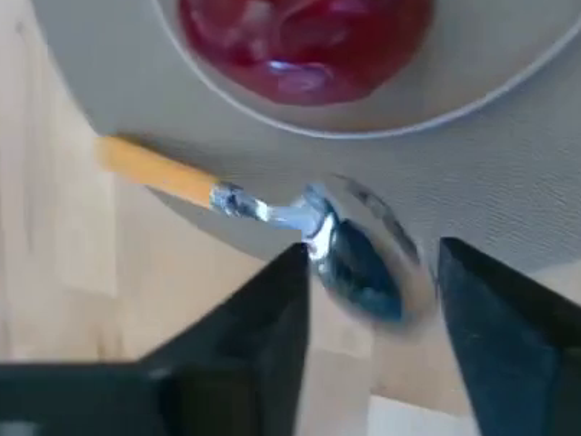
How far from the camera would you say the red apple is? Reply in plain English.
The camera is separated from the red apple by 107 mm.
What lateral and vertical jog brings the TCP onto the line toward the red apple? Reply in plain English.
The lateral and vertical move bringing the gripper in line with the red apple is 14 mm to the left and 59 mm up.
